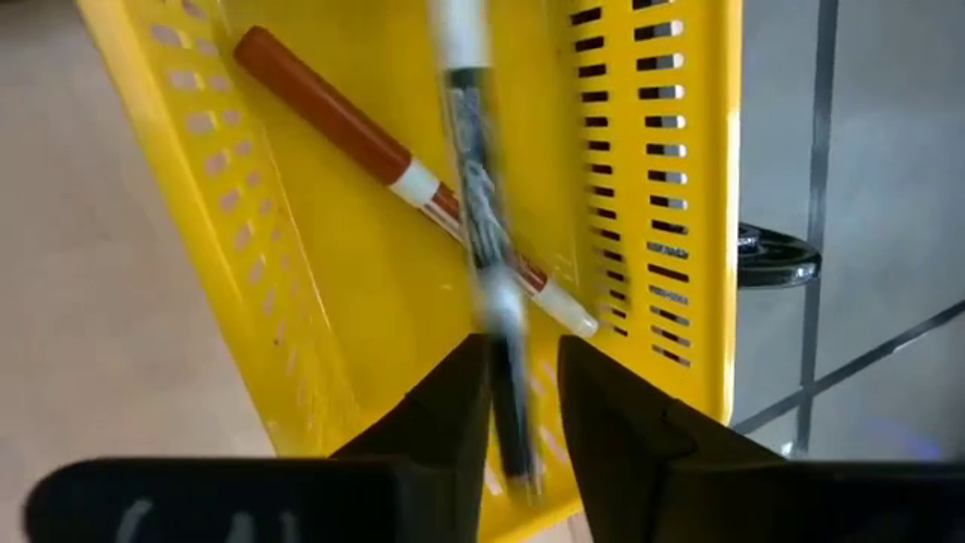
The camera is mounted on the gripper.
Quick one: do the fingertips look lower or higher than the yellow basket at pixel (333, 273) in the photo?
In the photo, the fingertips appear lower than the yellow basket at pixel (333, 273).
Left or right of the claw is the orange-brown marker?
I'd say left.
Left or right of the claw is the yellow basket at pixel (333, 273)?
I'd say left.
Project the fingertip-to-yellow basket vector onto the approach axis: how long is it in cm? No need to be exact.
3 centimetres more.
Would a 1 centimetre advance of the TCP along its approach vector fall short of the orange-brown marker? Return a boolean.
True
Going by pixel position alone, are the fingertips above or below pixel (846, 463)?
The fingertips appear above pixel (846, 463) in the photo.
